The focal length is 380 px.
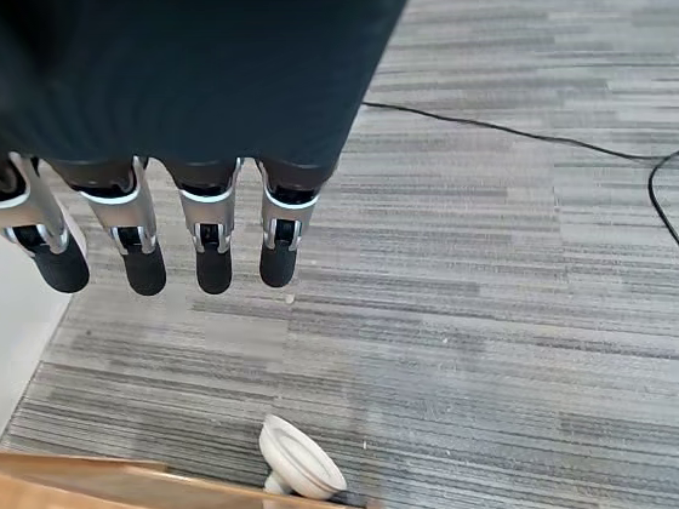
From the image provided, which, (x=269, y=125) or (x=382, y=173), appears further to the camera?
(x=382, y=173)

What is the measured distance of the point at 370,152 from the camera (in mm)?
840

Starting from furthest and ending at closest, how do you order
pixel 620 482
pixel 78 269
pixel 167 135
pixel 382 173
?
pixel 382 173 > pixel 620 482 > pixel 78 269 > pixel 167 135

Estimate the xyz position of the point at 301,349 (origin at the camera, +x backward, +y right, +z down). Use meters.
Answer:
(-0.700, -0.071, 0.178)

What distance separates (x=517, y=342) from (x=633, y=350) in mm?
154

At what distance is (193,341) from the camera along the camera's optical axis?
68.4 centimetres

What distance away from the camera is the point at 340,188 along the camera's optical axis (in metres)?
0.823

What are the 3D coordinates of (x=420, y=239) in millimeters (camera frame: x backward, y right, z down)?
(-734, 148, -27)

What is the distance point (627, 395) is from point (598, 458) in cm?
10.0

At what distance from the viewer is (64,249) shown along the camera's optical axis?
0.417 ft

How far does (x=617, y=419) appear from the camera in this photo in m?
0.566

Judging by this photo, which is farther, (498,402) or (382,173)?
(382,173)

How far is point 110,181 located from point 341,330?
629 millimetres

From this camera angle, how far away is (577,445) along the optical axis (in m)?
0.561

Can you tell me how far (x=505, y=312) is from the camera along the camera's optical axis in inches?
25.69

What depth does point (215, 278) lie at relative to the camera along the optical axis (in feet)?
0.539

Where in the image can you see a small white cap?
[303,463]

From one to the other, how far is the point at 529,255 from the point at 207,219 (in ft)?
2.178
